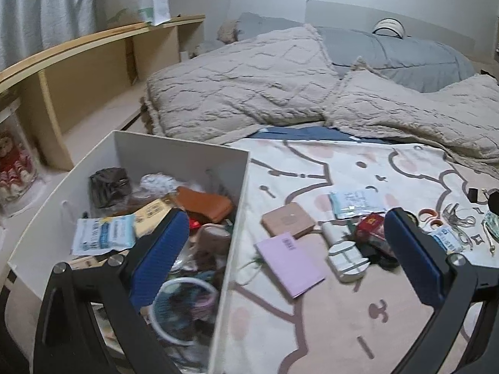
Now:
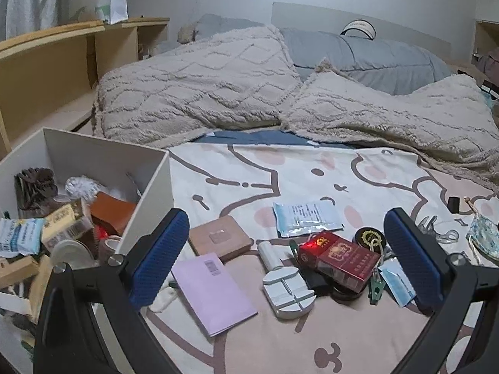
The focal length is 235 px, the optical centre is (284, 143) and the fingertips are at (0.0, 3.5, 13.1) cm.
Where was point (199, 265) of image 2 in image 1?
[278, 242]
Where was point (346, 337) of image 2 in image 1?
[390, 295]
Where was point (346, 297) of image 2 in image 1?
[390, 264]
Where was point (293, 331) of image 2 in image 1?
[351, 291]
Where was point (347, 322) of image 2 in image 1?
[391, 284]
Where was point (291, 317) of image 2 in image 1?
[351, 280]
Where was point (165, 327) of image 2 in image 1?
[252, 295]
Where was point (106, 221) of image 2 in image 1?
[197, 212]
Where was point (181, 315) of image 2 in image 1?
[265, 284]
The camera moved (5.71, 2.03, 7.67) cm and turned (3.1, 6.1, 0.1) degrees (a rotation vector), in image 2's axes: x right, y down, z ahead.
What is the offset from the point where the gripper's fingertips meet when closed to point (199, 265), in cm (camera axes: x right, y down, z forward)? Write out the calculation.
Match in image 1: (278, 242)
Lens distortion: too large to triangulate
Estimated depth ≈ 23.2 cm
Right of the camera ≈ -9.8 cm
Down from the camera ≈ 14.1 cm
From the fingertips = (right, down, depth) - fingertips = (-9.8, 14.1, 23.2) - (0.0, 3.5, 13.1) = (-9.8, 10.6, 10.1) cm
Between the fingers? no
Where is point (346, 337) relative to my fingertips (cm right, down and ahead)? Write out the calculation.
Match in image 1: (390, 295)
Lens distortion: too large to triangulate
Estimated depth ≈ 18.2 cm
Right of the camera ≈ 6.7 cm
Down from the camera ≈ 20.9 cm
From the fingertips = (right, down, depth) - fingertips = (6.7, 20.9, 18.2) - (0.0, 3.5, 13.1) = (6.7, 17.4, 5.1) cm
Between the fingers? no
